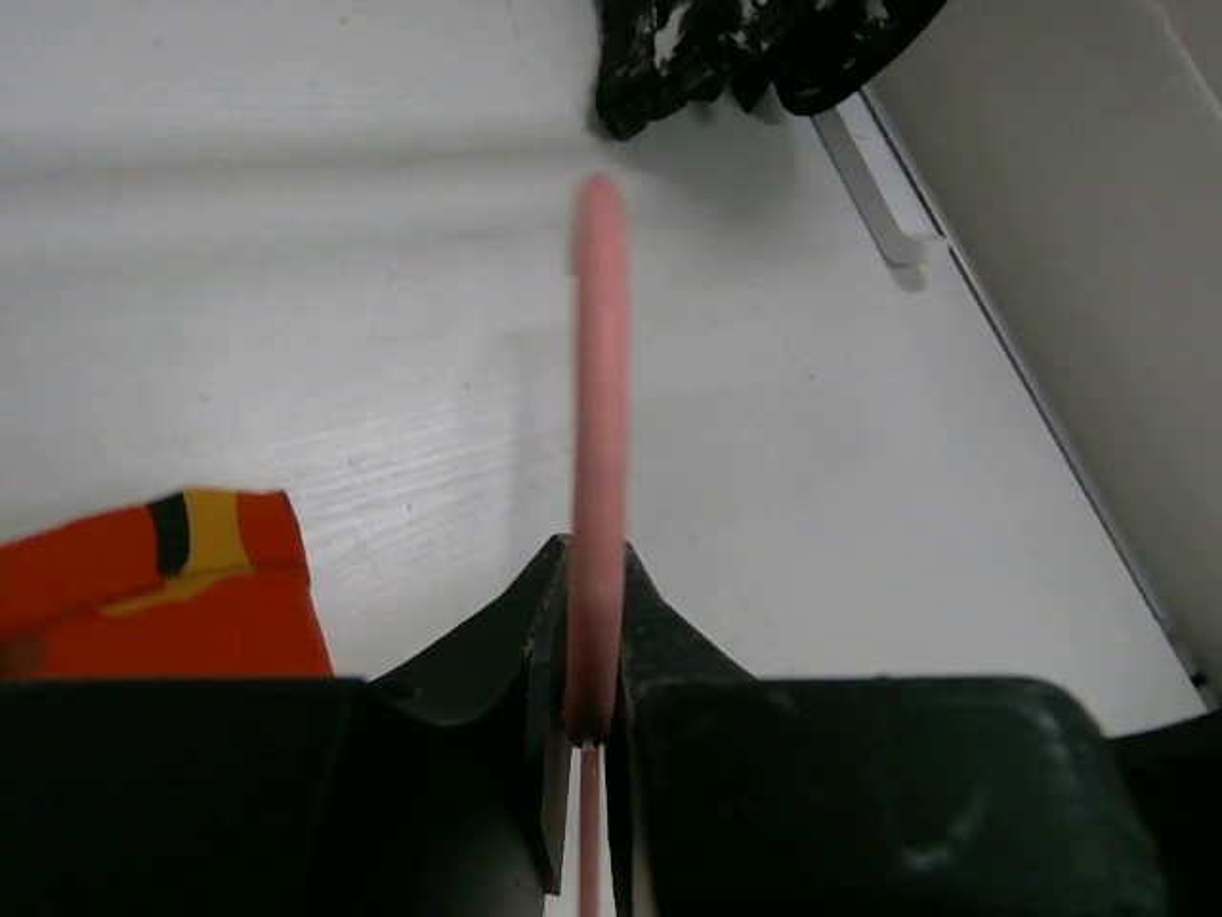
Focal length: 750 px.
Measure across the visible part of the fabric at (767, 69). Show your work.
Actual span ≈ 15.7 cm
Opposite edges: (600, 69), (879, 69)
Apparent span = 879 − 600 = 279 px
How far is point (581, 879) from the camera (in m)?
0.27
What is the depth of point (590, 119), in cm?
40.7
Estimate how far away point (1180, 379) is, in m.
0.47
